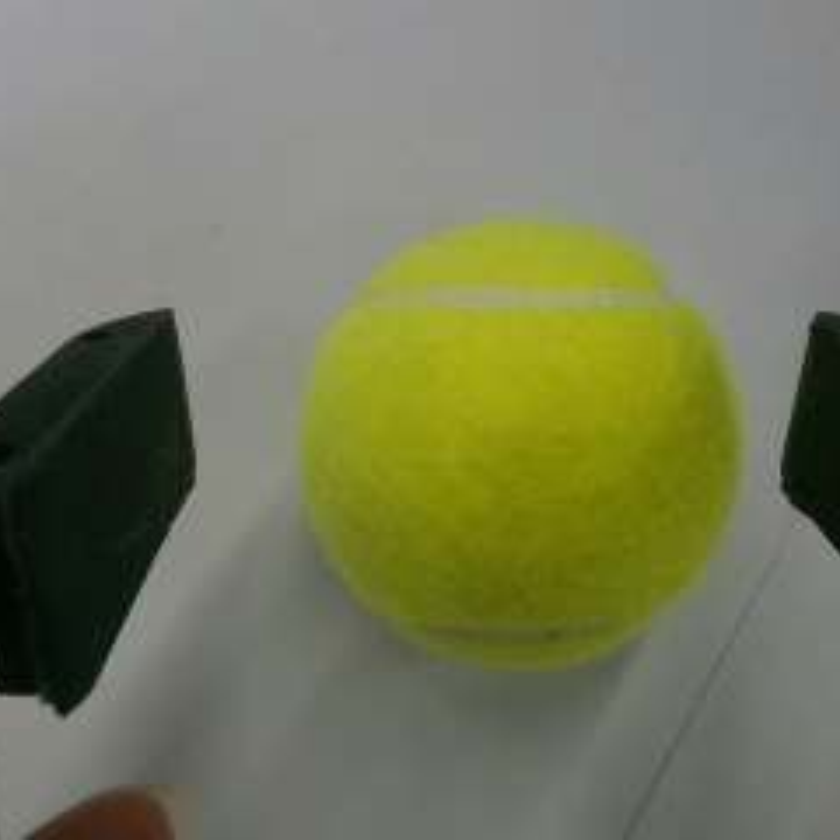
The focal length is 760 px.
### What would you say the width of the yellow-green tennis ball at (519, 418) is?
approx. 5.9 cm

